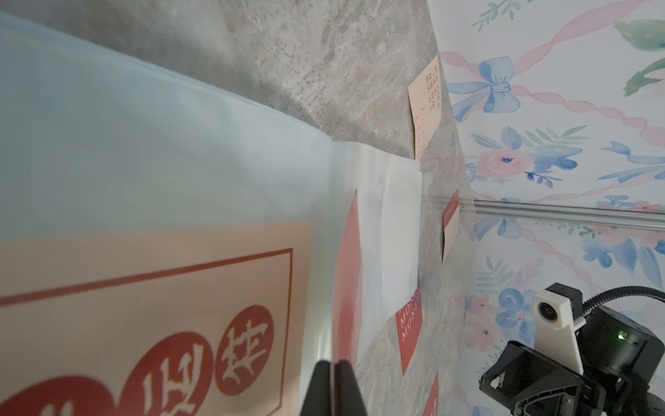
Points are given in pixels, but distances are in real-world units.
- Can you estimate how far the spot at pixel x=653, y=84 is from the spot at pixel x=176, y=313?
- approximately 686 mm
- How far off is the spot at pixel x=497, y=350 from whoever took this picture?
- approximately 866 mm
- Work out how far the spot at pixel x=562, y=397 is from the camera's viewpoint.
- approximately 340 mm
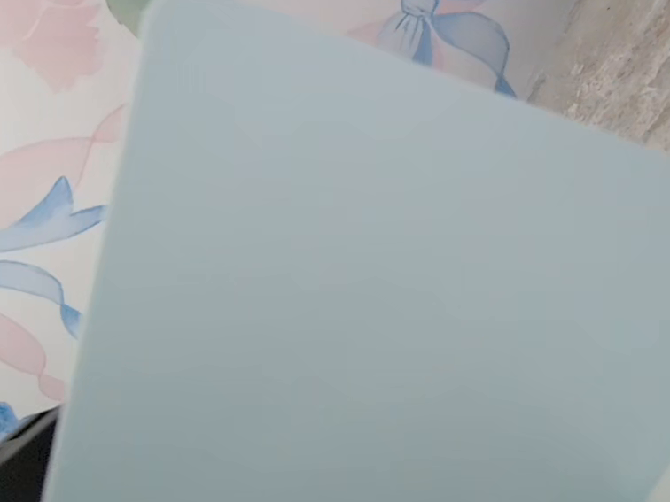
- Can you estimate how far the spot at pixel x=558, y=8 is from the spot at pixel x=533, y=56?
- approximately 38 mm
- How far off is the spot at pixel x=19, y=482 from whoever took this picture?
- approximately 185 mm
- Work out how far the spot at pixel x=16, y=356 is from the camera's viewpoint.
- approximately 556 mm
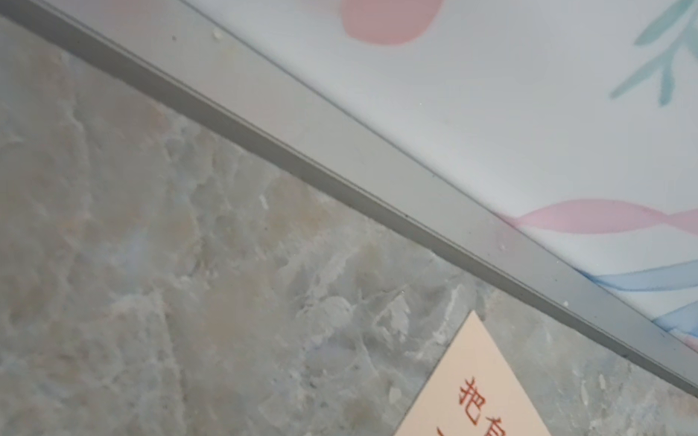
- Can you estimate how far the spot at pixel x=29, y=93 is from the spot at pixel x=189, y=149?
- approximately 29 mm
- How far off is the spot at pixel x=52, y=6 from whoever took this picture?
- approximately 95 mm
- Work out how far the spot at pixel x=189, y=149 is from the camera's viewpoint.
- approximately 103 mm
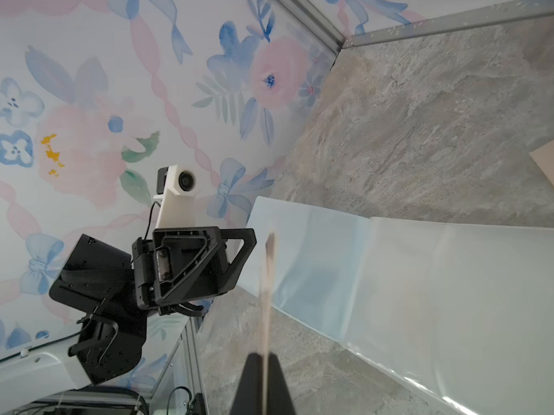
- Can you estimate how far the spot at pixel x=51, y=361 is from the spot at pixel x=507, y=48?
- approximately 597 mm
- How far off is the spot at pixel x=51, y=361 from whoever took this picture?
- approximately 305 mm
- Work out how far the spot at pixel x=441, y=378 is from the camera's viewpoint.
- approximately 246 mm
